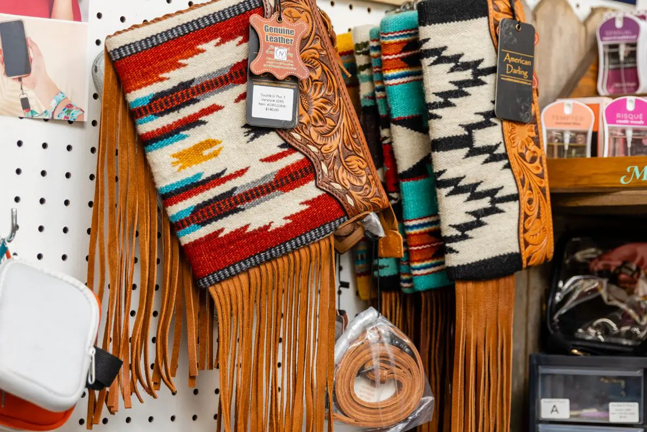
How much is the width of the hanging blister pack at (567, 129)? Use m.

~0.059 m

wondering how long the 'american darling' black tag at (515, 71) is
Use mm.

~105 mm

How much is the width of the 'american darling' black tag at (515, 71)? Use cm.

~3.7 cm

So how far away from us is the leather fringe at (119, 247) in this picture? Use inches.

~38.2 in

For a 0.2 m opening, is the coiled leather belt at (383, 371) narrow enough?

yes

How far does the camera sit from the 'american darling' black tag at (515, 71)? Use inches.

~41.3 in

